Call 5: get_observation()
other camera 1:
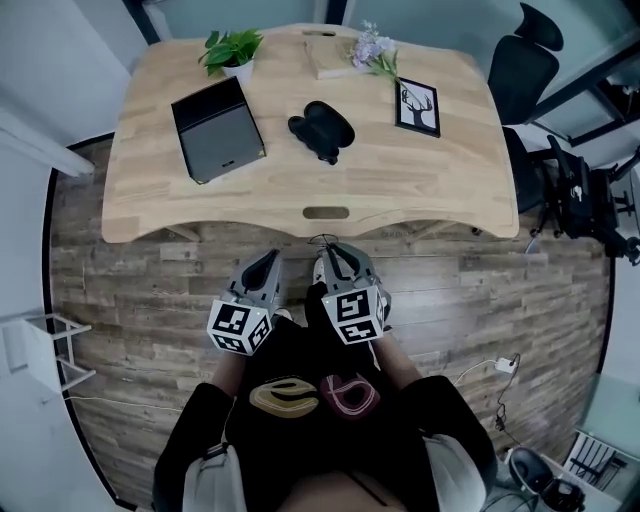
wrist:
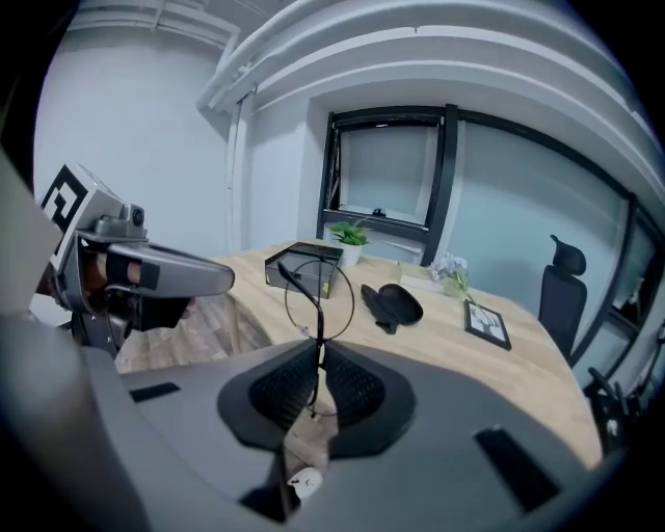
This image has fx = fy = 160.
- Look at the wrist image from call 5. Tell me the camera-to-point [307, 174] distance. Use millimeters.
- 1075 mm
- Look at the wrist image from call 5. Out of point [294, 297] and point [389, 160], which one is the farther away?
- point [389, 160]
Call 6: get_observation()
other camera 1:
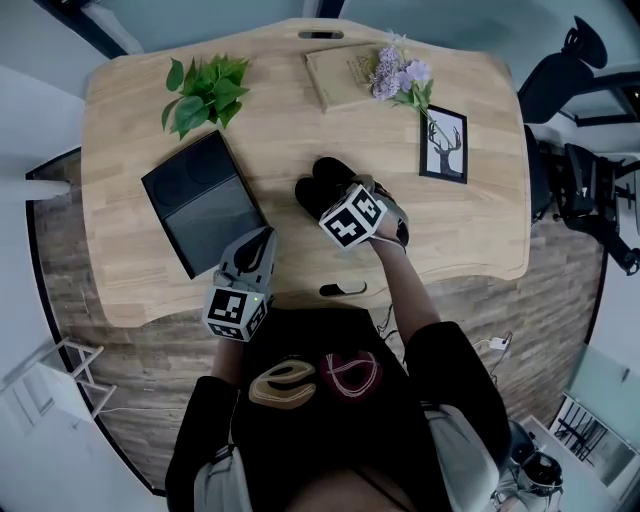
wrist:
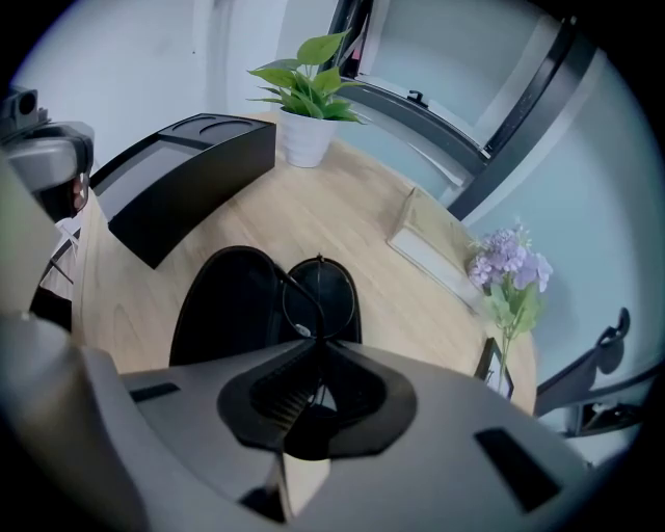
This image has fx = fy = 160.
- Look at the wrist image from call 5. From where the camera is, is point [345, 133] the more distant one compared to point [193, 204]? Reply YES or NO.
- NO
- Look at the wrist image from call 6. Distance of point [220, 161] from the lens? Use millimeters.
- 148 mm
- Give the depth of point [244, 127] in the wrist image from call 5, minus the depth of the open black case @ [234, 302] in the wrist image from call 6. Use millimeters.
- 905 mm
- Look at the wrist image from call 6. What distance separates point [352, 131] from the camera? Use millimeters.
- 676 mm
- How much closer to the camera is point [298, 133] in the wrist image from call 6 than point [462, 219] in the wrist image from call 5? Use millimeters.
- 617 mm
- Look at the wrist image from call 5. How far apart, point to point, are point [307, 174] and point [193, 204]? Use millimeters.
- 1323 mm
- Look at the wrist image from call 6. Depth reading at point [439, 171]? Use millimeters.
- 533 mm
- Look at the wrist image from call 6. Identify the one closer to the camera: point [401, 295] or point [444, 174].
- point [401, 295]
